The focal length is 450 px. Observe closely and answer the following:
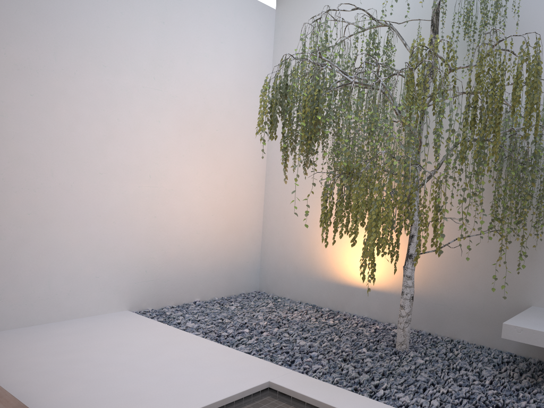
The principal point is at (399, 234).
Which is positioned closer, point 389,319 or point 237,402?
point 237,402

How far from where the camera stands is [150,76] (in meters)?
3.98

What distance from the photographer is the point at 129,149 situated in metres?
3.90

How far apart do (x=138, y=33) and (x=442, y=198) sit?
3019mm

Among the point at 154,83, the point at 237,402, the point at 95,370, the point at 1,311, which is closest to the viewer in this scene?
the point at 237,402

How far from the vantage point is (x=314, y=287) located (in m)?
4.80

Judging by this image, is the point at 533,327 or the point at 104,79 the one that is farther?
the point at 104,79

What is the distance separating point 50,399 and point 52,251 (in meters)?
1.66

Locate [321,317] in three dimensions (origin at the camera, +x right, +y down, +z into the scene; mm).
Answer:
(-734, 819, 4368)

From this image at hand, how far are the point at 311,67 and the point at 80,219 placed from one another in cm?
242

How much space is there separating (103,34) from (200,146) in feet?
3.93

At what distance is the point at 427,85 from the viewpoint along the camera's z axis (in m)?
2.55

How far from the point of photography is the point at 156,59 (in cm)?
401

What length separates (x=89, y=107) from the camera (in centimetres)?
361

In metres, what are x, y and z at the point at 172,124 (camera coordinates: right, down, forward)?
(-2.13, -1.03, 4.20)

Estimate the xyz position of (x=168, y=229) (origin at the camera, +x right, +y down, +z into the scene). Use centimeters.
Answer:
(-220, -5, 428)

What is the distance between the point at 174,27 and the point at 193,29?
0.64 feet

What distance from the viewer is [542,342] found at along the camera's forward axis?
9.29 feet

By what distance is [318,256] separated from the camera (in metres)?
4.76

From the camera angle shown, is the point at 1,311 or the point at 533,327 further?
the point at 1,311

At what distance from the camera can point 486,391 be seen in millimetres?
2883

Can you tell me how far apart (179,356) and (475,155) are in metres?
2.34

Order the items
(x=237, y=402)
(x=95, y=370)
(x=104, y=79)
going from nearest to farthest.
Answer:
(x=237, y=402) → (x=95, y=370) → (x=104, y=79)
